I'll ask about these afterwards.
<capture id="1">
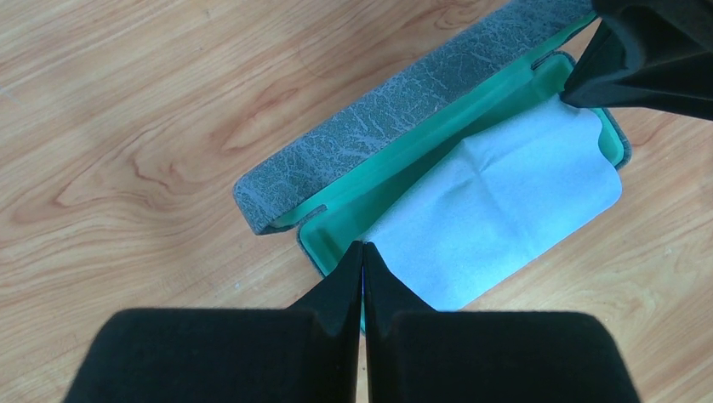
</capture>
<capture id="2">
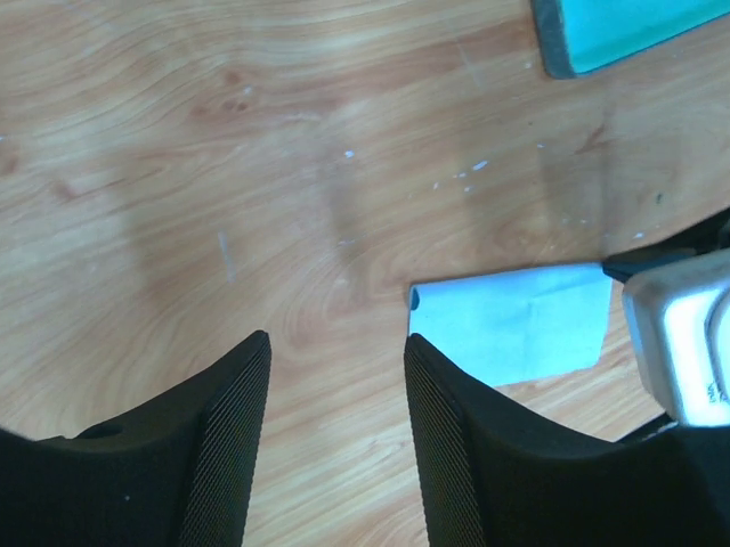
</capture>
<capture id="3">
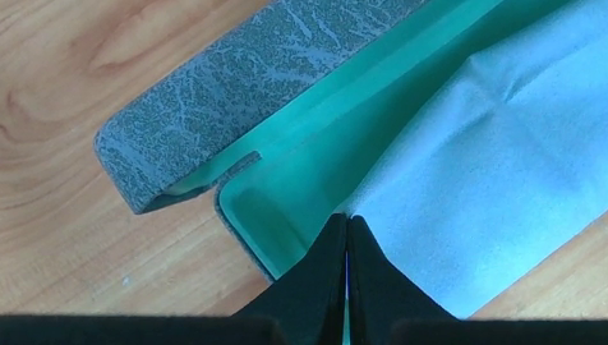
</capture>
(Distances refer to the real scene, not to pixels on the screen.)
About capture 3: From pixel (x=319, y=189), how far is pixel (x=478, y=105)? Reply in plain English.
Looks like 5.6 centimeters.
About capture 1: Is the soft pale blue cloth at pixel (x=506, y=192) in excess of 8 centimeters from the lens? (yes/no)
yes
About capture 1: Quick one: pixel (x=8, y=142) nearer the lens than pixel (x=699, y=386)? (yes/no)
yes
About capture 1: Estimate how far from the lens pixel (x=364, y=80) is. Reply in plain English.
Roughly 18.8 centimeters.
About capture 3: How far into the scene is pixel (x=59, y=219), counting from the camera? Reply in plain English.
18.0 centimeters from the camera.
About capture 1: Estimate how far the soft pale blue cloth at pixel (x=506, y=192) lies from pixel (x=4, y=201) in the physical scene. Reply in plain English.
About 23.8 centimeters.
